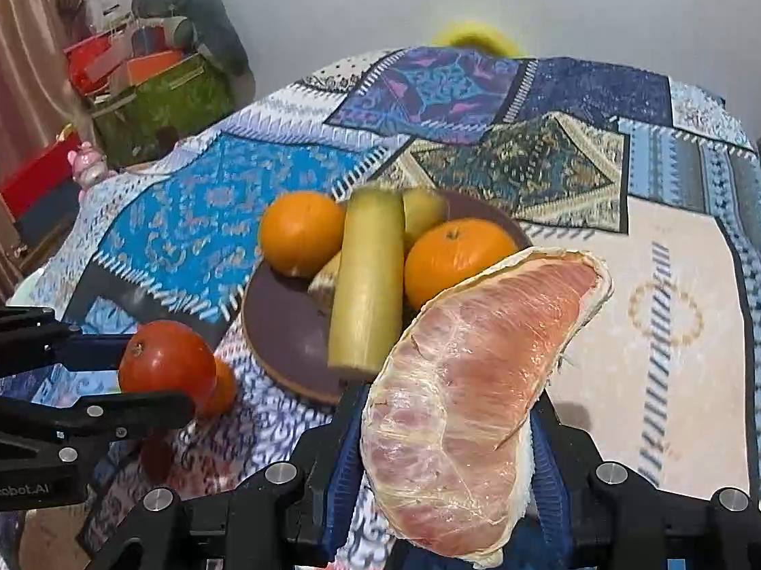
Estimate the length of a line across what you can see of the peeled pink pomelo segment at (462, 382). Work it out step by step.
True size ≈ 3.7 cm
Opposite edges: (390, 353), (530, 410)
Apparent size = sqrt((530 - 390)^2 + (410 - 353)^2) = 151 px
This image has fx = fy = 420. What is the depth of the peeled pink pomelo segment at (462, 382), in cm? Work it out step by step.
Distance = focal length * true size / apparent size = 420 * 3.7 / 151 = 10.3 cm
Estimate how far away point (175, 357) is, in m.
0.15
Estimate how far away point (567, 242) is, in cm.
30.3
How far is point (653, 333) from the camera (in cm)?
23.6
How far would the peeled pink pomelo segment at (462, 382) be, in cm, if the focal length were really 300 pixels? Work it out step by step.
Distance = focal length * true size / apparent size = 300 * 3.7 / 151 = 7.4 cm
